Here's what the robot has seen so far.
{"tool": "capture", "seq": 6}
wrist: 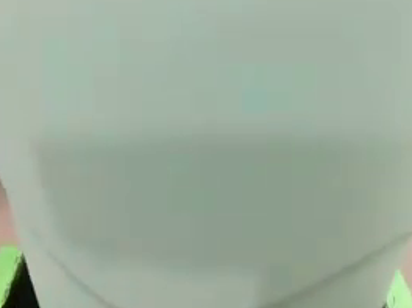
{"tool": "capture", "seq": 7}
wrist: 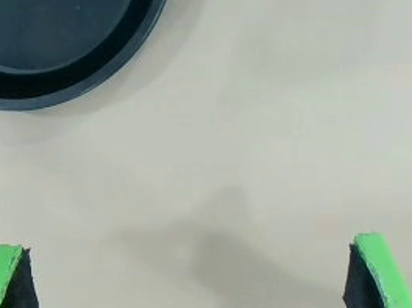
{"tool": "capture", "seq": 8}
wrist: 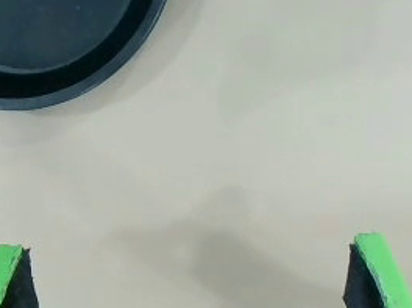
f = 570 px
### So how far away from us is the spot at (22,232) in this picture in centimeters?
21.0 cm.

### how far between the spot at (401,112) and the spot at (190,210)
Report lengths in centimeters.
8.8 cm.

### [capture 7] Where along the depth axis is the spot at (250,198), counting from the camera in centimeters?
20.9 cm.

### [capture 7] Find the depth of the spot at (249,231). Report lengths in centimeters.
21.0 cm.

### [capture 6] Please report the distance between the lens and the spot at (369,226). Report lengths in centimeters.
7.2 cm.

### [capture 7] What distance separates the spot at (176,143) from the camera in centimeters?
20.8 cm.

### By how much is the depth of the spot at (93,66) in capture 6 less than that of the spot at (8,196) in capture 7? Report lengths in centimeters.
15.7 cm.

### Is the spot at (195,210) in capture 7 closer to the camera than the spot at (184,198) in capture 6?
No.

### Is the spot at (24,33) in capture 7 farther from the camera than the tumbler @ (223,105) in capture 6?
Yes.

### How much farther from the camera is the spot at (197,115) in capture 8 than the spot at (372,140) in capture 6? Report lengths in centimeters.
14.6 cm.

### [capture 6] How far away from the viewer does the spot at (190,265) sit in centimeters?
6.8 cm.

